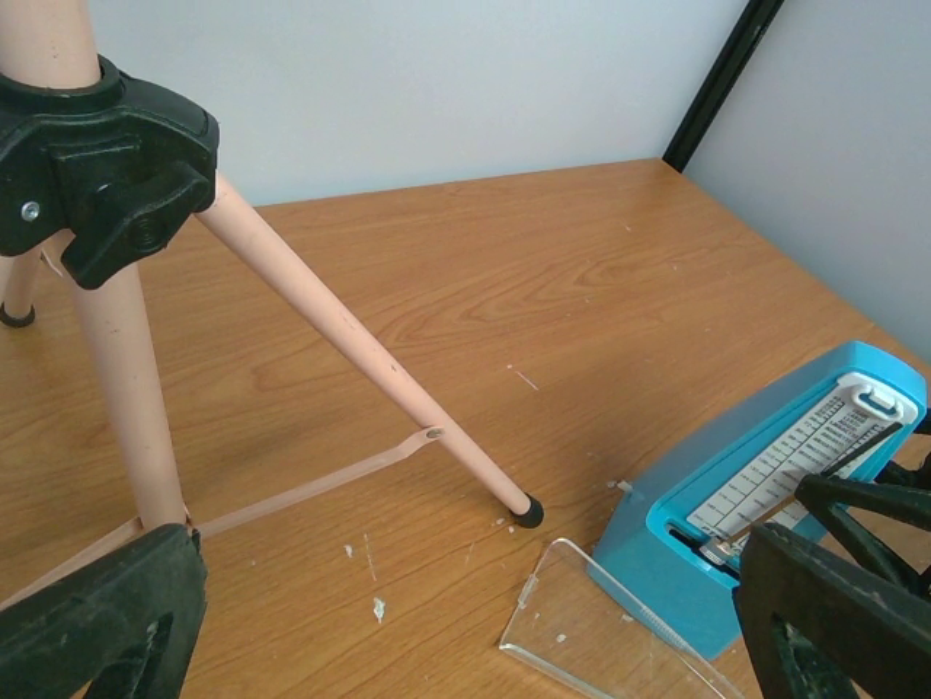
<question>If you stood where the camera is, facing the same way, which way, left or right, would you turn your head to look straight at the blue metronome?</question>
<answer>right</answer>
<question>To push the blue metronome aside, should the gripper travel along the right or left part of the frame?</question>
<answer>right</answer>
